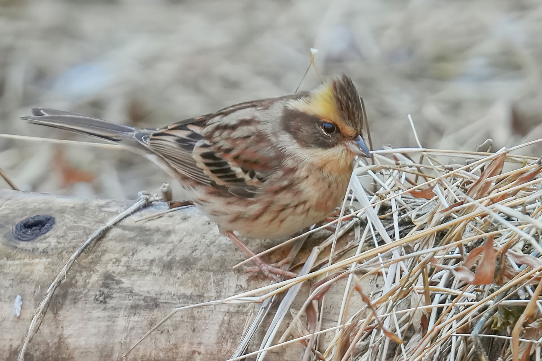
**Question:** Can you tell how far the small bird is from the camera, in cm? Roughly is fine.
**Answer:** 30 centimeters.

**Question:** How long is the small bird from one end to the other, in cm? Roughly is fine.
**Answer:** 14 centimeters.

